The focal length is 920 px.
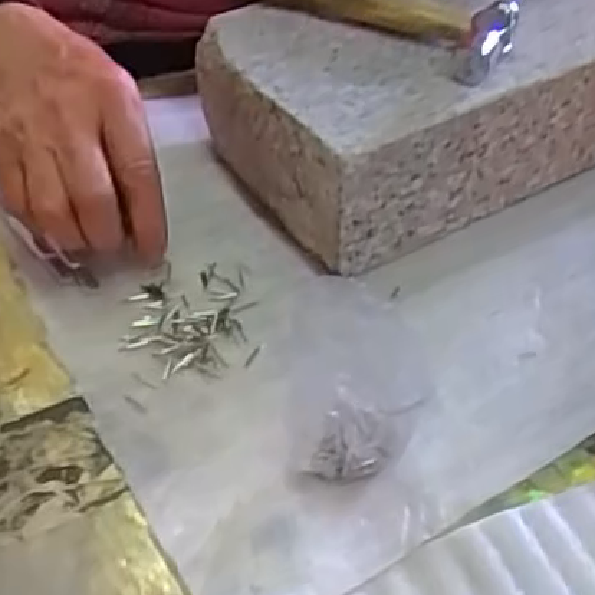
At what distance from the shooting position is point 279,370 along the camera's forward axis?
0.411 meters

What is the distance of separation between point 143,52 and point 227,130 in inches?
9.01

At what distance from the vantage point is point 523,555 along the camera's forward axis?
349mm

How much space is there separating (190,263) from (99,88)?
0.098m

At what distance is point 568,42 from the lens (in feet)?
1.521

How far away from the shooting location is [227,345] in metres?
0.423

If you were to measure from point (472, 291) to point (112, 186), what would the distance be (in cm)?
17.8

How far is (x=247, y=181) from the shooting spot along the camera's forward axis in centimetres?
50.3

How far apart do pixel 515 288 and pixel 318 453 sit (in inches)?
5.55

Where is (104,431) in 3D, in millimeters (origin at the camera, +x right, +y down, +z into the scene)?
(-82, 57, 398)

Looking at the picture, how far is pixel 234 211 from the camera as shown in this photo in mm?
493

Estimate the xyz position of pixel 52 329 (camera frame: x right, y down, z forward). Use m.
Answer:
(-0.115, 0.015, 0.438)

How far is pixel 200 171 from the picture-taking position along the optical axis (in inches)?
20.45

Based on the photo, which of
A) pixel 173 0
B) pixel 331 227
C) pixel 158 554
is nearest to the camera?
pixel 158 554

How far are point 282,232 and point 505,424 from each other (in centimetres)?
16.1

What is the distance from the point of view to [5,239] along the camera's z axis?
478 millimetres

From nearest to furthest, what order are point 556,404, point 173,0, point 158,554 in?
point 158,554 < point 556,404 < point 173,0

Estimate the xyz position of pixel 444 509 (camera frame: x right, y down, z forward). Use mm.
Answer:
(58, 84, 363)

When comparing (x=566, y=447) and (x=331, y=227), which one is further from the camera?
(x=331, y=227)

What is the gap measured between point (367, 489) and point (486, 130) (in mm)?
184

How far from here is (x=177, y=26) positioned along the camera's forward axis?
68.9 cm

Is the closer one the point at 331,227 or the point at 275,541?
the point at 275,541

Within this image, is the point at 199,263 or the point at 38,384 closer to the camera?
the point at 38,384
